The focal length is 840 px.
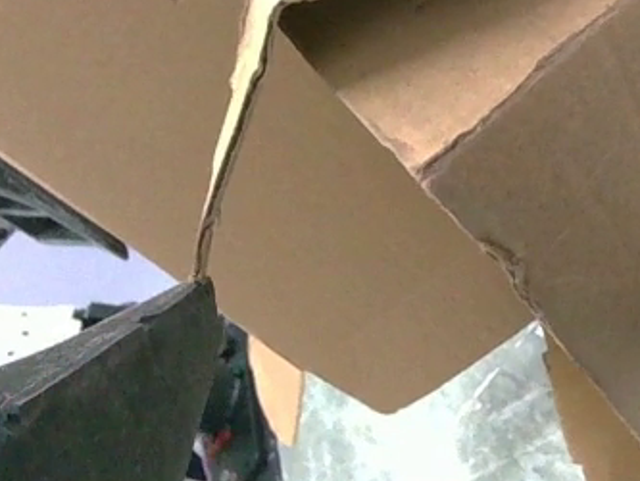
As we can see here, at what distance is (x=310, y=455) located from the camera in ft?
2.100

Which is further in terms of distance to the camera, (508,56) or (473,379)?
(473,379)

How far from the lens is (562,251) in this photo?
0.391 ft

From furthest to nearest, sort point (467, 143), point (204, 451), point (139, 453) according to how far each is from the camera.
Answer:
point (204, 451), point (139, 453), point (467, 143)

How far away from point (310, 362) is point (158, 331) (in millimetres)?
308

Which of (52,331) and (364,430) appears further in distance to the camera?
(52,331)

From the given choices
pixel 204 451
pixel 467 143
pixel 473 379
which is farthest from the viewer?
pixel 204 451

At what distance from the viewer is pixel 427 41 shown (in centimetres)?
10.9

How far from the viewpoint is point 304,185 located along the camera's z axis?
1.173ft

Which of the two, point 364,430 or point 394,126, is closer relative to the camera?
point 394,126

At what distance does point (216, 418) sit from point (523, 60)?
695 millimetres

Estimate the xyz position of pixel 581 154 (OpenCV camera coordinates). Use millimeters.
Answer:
(35, -12, 109)

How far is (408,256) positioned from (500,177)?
11.41 inches

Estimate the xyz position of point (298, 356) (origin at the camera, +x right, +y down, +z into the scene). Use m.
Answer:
(-0.008, 0.057, 0.429)

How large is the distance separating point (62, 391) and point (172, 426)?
0.112 ft

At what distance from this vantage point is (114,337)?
0.118m

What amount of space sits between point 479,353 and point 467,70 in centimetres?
36.5

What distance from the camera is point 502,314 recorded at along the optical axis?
436mm

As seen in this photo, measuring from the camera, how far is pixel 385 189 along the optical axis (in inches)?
14.33

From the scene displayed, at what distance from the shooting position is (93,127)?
12.93 inches

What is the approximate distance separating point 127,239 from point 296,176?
2.92 inches

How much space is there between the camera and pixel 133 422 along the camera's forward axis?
0.121 m

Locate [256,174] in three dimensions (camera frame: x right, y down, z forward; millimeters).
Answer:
(-24, -27, 349)
